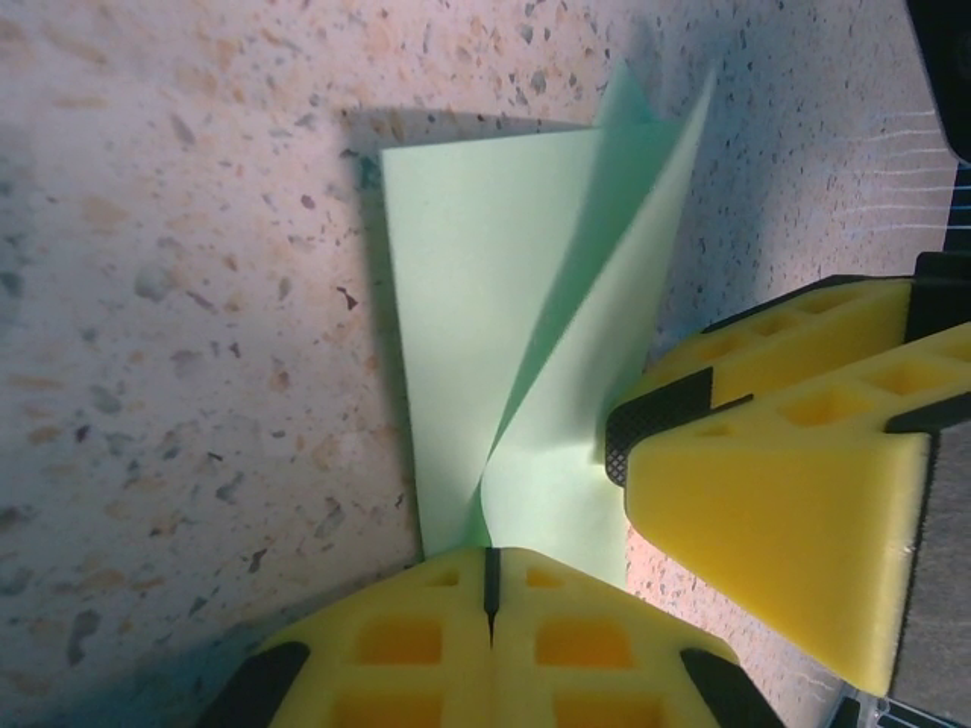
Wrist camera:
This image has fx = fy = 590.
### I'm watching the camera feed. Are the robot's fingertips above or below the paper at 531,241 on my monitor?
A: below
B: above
A: below

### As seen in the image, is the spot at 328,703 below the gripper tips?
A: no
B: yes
B: yes

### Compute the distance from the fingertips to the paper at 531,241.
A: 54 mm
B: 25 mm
A: 54 mm

